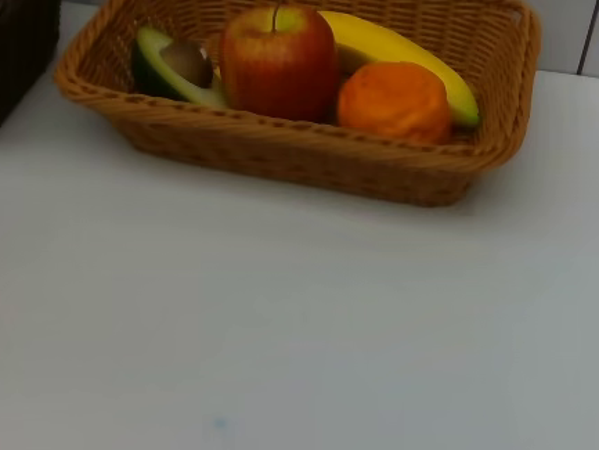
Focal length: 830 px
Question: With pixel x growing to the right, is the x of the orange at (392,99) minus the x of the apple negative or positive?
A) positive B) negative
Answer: A

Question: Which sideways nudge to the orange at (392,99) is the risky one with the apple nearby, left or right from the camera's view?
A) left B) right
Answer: A

